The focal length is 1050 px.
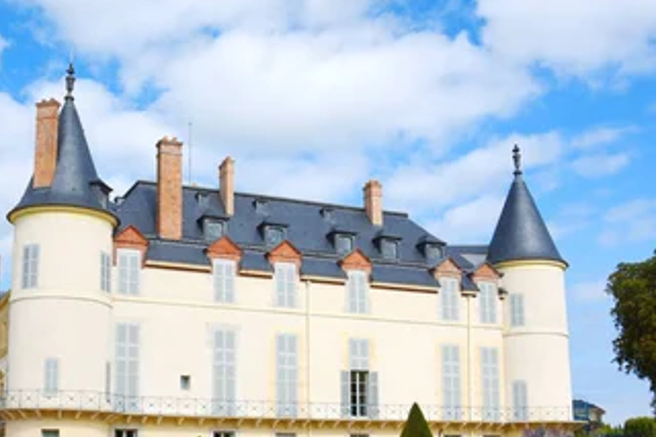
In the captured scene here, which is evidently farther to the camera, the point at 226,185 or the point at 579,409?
the point at 579,409

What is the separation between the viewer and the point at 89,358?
30949 millimetres

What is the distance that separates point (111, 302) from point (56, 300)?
216 centimetres

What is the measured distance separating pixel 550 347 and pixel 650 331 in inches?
281

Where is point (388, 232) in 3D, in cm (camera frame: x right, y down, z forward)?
(222, 54, 3944)

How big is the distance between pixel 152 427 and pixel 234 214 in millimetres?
8318

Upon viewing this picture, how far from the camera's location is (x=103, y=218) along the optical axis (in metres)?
32.1

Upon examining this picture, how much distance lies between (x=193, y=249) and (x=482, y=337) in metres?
11.3

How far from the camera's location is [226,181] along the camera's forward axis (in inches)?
1459

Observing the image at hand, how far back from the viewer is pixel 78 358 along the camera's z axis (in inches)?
1210

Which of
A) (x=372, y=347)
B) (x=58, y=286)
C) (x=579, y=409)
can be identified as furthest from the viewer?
(x=579, y=409)

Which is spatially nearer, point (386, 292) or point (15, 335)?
point (15, 335)

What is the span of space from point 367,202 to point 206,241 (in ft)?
25.3

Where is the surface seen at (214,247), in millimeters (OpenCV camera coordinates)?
(-3741, 947, 34351)

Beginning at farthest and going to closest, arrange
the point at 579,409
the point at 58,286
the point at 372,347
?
1. the point at 579,409
2. the point at 372,347
3. the point at 58,286

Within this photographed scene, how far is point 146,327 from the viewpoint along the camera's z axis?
33.1 metres

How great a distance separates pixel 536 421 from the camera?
37.8m

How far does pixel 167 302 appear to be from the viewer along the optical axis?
33488 mm

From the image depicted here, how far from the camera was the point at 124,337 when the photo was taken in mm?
32597

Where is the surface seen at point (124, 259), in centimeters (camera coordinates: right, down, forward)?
(-649, 131, 3302)

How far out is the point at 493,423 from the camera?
124 feet

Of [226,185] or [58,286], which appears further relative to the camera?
[226,185]

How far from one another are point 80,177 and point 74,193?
719 mm
